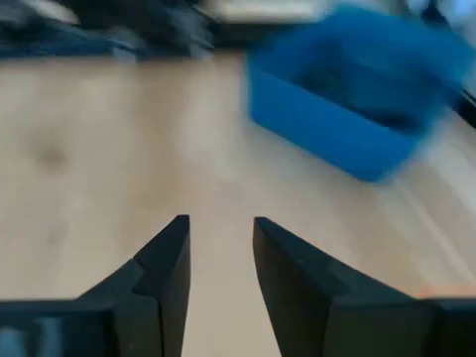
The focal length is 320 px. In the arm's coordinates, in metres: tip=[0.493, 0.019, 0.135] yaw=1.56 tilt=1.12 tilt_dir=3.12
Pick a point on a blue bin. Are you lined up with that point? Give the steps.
Blue bin: at (357, 94)
Spot straight below the gripper: (207, 353)
Error right in the picture ≈ 0.199 m
Error up in the picture ≈ 0.302 m
Picture right, in the arm's axes = (cos(yaw), sin(yaw)) = (cos(1.56), sin(1.56)) = (0.011, 1.000)
Picture up, in the arm's axes = (-sin(yaw), cos(yaw)) = (-1.000, 0.011)
Move = error right × picture right + error up × picture up = 0.199 × (0.011, 1.000) + 0.302 × (-1.000, 0.011) = (-0.300, 0.202) m
Target = tip + move = (0.493, 0.019) + (-0.300, 0.202) = (0.193, 0.221) m
Distance to move = √((-0.300)² + 0.202²) = 0.362 m
Lined up (within 0.02 m)? 0.362 ≥ 0.02, so no
